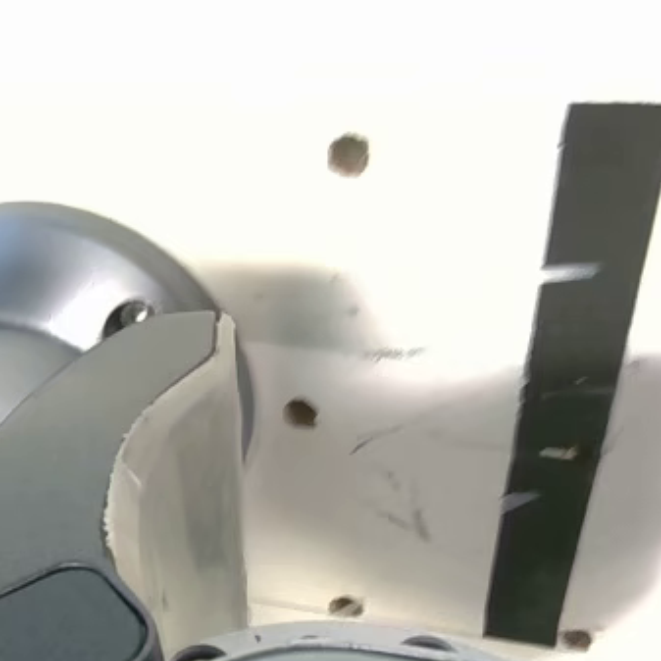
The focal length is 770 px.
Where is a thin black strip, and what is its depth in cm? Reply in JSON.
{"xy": [612, 161], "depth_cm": 14.9}
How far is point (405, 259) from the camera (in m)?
0.171
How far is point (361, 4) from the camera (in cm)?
14.5
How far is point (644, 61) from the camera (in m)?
0.138
